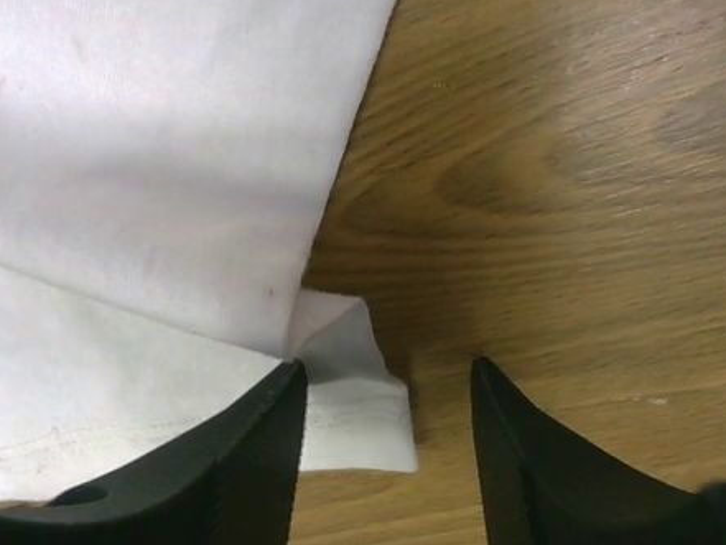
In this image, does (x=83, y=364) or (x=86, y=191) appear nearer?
(x=86, y=191)

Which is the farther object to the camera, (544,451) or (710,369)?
(710,369)

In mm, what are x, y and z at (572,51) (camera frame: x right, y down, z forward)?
(36, -38, 109)

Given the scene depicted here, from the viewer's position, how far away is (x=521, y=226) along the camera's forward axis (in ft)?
0.42

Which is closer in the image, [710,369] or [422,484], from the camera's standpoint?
[710,369]

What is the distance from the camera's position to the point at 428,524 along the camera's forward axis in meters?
0.18

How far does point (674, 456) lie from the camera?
0.16m

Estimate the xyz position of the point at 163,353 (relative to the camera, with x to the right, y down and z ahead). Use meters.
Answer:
(-0.046, 0.019, 0.154)

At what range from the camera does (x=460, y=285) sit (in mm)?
137

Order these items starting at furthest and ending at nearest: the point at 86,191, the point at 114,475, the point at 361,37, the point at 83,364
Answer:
1. the point at 83,364
2. the point at 86,191
3. the point at 361,37
4. the point at 114,475

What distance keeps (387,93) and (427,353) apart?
0.06 m

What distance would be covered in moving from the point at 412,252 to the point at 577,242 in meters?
0.03

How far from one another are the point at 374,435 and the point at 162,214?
7.3 centimetres

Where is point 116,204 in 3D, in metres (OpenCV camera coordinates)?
(-0.050, -0.014, 0.135)

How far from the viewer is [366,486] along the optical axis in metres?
0.17

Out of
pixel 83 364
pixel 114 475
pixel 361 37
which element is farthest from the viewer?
pixel 83 364

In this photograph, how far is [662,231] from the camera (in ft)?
0.41

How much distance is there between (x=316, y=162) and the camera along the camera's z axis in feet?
0.41

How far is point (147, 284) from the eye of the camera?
14.2cm

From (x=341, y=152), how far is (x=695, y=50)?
0.212 feet

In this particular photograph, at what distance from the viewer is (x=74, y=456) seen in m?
0.18

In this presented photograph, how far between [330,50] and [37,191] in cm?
6.7

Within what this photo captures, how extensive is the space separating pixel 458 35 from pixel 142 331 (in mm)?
95
